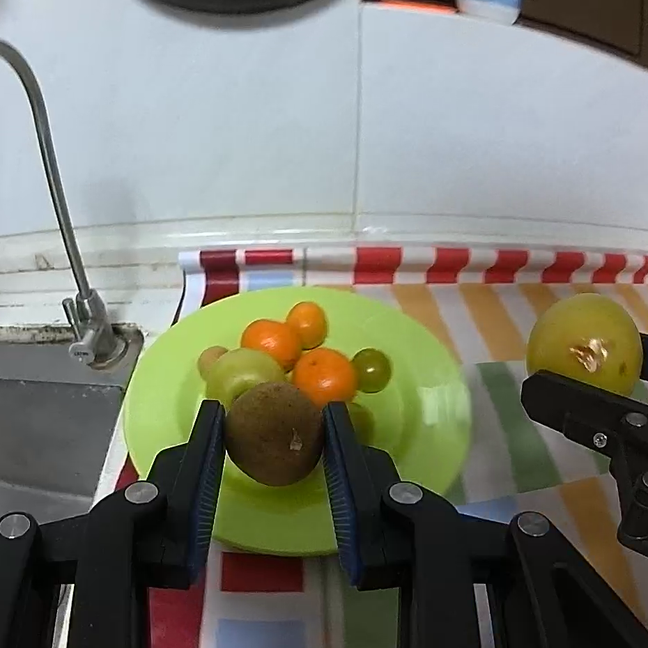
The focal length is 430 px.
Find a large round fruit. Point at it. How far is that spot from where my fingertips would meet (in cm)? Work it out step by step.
Where the fingertips would meet: at (271, 416), depth ≈ 13.1 cm
Large round fruit: at (236, 370), depth ≈ 23.7 cm
Ahead = object depth − fingertip depth = 23.7 − 13.1 = 10.6 cm
Right of the fingertips ≈ -2.0 cm
Down from the fingertips ≈ 0.2 cm
Total distance = √(ahead² + right² + down²) = √(10.6² + (-2.0)² + 0.2²) = 10.8 cm
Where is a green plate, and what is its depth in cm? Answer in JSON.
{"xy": [422, 414], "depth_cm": 25.2}
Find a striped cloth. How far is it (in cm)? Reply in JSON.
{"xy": [271, 643], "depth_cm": 15.2}
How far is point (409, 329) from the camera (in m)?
0.308
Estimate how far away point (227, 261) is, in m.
0.373
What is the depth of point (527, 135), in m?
0.320
